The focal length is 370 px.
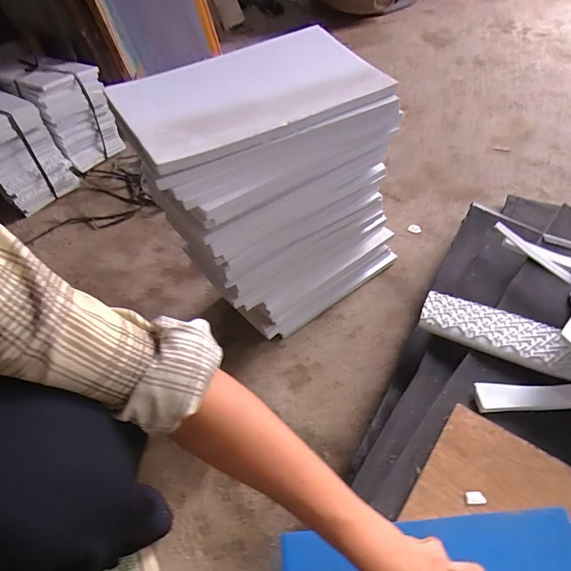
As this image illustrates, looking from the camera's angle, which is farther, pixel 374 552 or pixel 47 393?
pixel 374 552

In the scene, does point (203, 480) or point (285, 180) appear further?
point (203, 480)

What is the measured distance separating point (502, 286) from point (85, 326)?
0.598 meters

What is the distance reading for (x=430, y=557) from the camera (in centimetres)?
30.8

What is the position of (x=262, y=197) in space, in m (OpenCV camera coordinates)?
(-0.026, -0.097, 0.413)

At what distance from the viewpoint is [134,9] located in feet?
3.416

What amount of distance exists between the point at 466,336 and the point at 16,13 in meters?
1.508

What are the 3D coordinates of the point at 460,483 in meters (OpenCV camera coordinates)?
(0.194, 0.220, 0.418)

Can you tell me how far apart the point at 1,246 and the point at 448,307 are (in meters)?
0.533

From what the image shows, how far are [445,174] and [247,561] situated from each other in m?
0.923

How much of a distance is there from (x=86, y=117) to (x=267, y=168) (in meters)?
0.832

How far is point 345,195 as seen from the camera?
0.544 m

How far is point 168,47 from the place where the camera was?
1138 mm

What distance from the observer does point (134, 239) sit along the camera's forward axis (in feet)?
2.892

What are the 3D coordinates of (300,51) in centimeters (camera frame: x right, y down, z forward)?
(2.2, -33.0, 53.0)

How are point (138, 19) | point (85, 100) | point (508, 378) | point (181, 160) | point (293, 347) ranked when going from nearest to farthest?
point (181, 160) < point (508, 378) < point (293, 347) < point (85, 100) < point (138, 19)

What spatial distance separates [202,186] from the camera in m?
0.364

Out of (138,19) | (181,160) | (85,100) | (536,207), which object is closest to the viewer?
(181,160)

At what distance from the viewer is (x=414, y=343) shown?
0.582 meters

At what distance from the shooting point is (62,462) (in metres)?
0.211

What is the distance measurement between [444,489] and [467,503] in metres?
0.025

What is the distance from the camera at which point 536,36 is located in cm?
150.8

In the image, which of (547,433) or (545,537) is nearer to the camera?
(545,537)
